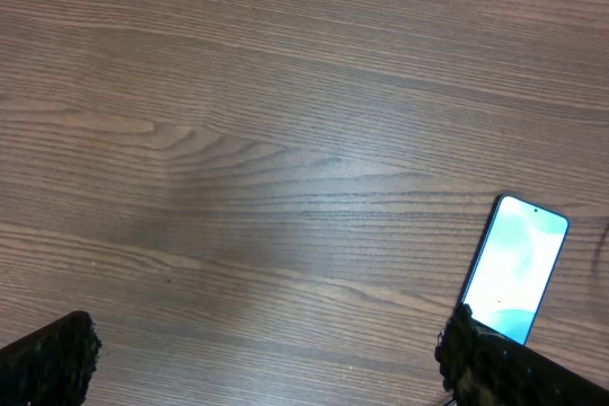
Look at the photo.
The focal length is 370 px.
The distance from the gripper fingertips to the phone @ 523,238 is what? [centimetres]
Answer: approx 36.5 centimetres
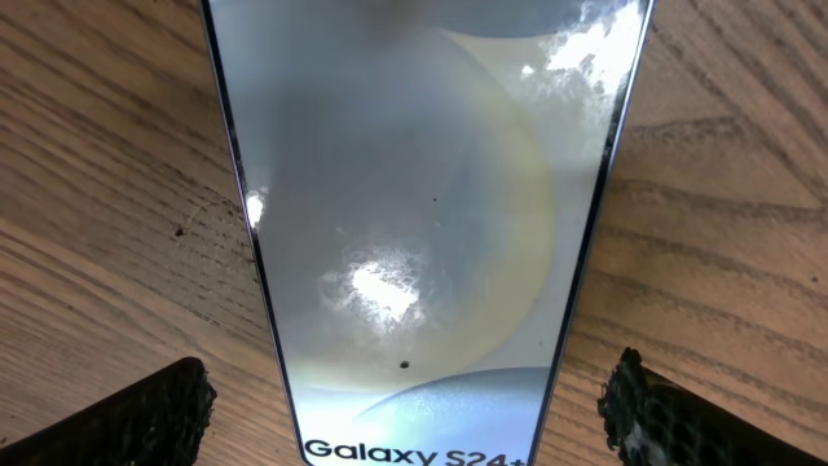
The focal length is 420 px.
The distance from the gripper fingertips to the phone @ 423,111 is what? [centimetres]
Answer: approx 5.9 centimetres
